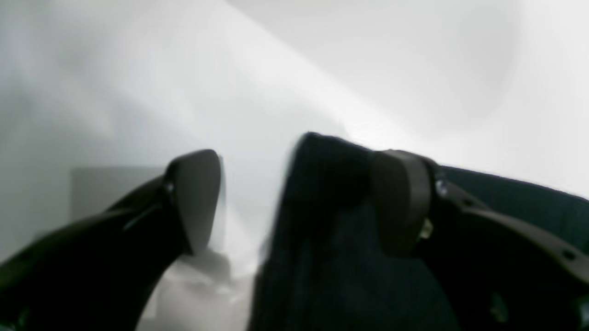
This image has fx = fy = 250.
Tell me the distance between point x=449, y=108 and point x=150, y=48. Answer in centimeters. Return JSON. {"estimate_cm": 17.1}
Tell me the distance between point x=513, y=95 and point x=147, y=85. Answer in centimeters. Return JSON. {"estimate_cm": 21.1}
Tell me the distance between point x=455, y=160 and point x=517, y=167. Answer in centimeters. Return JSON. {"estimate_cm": 4.0}
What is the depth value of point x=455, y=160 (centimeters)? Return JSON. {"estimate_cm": 14.5}
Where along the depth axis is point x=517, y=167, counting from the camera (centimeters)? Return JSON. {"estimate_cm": 14.8}
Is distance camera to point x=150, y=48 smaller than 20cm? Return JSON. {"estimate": true}
